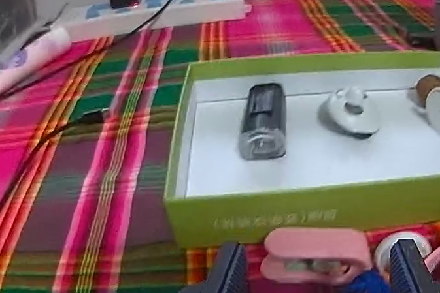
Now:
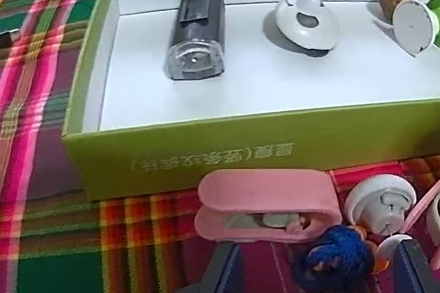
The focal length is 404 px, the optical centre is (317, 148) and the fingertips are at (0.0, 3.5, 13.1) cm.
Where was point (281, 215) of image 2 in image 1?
[326, 262]
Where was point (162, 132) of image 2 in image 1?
[238, 199]
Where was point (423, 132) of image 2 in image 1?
out of view
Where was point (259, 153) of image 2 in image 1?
[311, 216]
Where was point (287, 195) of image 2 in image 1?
[331, 247]
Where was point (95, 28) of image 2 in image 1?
[181, 116]
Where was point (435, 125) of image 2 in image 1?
out of view
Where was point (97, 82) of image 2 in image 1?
[184, 158]
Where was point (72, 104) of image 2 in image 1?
[169, 178]
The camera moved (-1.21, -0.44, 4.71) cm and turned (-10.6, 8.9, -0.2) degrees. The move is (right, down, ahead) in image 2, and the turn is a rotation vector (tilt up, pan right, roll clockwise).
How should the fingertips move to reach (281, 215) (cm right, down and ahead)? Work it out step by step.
Match in image 1: (326, 262)
Lens distortion: too large to triangulate
Depth by eye ≈ 13.6 cm
Right of the camera = (x − centre x) × depth / focal length = (281 − 317) × 13.6 / 404 = -1.2 cm
Down from the camera = (y − centre y) × depth / focal length = (215 − 148) × 13.6 / 404 = 2.3 cm
Offset = (right, down, depth) − fingertips = (-1.2, 2.3, 13.6) − (0.0, 3.5, 13.1) = (-1.2, -1.2, 0.5) cm
Is that point where the fingertips would close? maybe
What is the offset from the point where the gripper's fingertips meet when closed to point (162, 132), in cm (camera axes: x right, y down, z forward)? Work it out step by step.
Match in image 1: (238, 199)
Lens distortion: too large to triangulate
Depth by eye ≈ 12.2 cm
Right of the camera ≈ -5.0 cm
Down from the camera ≈ -0.5 cm
Offset = (right, down, depth) − fingertips = (-5.0, -0.5, 12.2) − (0.0, 3.5, 13.1) = (-5.0, -4.0, -0.9) cm
Is that point where the fingertips would close? no
